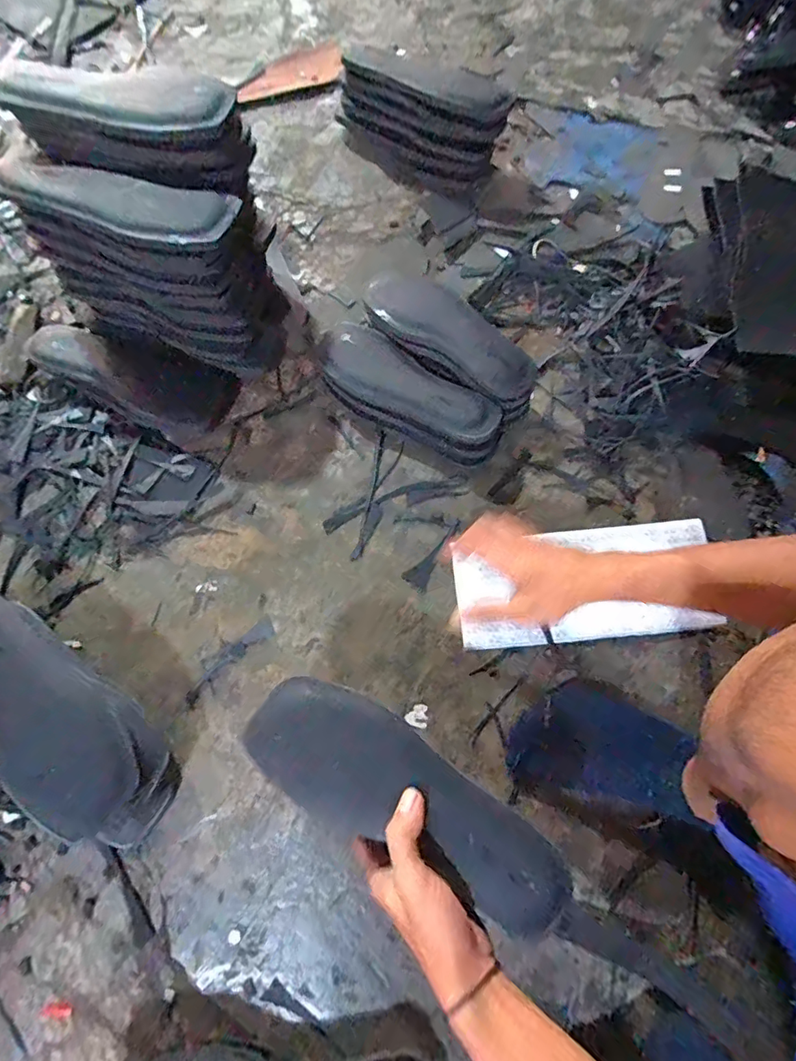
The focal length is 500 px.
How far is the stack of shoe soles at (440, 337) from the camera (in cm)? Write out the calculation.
Edges: (374, 279), (530, 399)
Actual span ≈ 24.8 cm
Apparent span = √((530 - 374)² + (399 - 279)²) = 197 px
Distance from the camera = focal length · actual span / apparent span = 500 · 24.8 / 197 = 62.9 cm
